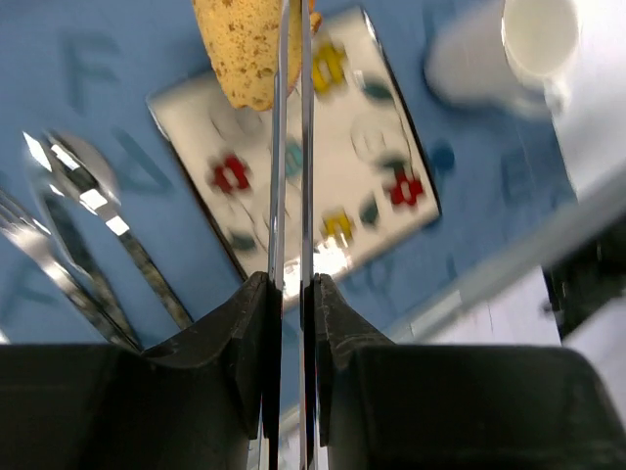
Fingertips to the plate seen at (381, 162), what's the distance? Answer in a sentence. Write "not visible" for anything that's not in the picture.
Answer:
The plate seen at (381, 162) sits 25.7 centimeters from the gripper's fingertips.
